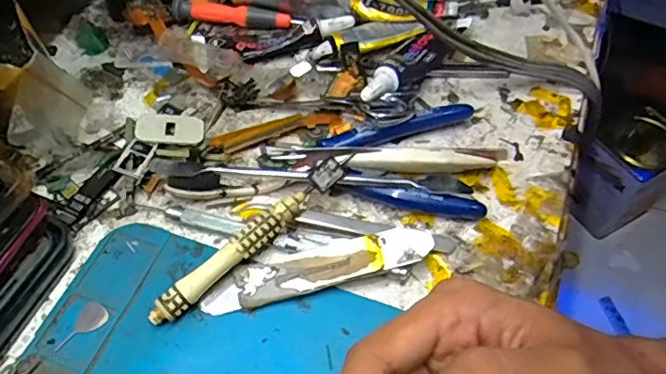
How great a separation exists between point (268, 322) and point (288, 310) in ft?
0.04

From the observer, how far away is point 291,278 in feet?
0.87

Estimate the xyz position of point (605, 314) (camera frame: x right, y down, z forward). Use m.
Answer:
(0.577, 0.270, 1.149)

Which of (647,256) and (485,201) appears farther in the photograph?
(647,256)

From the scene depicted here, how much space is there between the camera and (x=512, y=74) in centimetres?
34.7

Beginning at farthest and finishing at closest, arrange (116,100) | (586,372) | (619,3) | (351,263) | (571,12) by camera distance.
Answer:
(619,3) > (571,12) > (116,100) > (351,263) > (586,372)

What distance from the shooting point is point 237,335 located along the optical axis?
25.6 cm

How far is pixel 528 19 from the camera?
388 mm

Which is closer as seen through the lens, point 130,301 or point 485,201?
point 130,301

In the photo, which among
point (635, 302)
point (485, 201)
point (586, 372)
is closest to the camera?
point (586, 372)

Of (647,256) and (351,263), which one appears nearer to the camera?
(351,263)

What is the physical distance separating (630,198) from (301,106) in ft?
3.32

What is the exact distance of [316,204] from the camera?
0.985ft

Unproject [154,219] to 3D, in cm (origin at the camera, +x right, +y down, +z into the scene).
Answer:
(-9.8, 1.8, 29.7)

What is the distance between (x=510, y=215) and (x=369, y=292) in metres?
0.09

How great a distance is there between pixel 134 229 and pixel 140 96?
0.10 metres

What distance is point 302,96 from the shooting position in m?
0.35

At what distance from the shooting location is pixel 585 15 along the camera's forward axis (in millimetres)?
389

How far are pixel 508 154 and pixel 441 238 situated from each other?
0.07m

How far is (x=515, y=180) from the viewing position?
0.31 metres

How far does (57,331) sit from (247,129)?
147 mm

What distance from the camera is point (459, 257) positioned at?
27.7 cm

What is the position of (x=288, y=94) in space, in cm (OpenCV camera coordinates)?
(-2.9, -6.0, 34.8)
